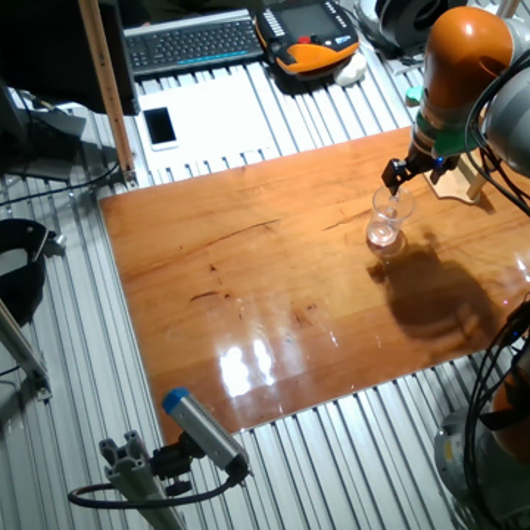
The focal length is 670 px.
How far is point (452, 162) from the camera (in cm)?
128.9
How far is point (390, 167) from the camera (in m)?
1.26
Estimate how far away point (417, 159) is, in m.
1.22
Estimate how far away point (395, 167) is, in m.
1.24
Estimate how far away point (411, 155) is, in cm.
123.0
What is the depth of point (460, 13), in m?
0.96
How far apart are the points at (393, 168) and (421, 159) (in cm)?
5.7
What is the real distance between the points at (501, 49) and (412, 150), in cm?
28.9
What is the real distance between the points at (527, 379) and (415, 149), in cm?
47.4
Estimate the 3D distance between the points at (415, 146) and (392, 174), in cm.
7.4
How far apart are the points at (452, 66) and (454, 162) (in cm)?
33.4
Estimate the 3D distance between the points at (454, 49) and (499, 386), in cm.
49.4
